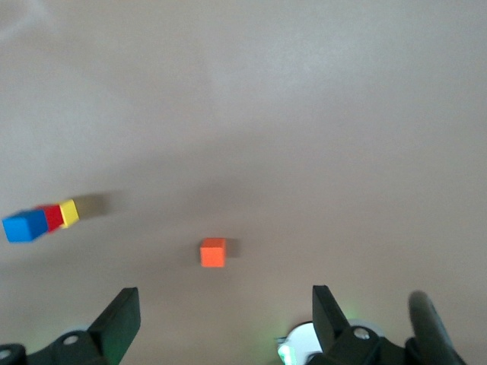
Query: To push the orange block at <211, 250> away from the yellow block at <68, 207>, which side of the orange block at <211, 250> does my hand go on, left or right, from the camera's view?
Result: left
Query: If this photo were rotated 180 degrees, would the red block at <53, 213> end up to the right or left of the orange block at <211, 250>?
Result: right
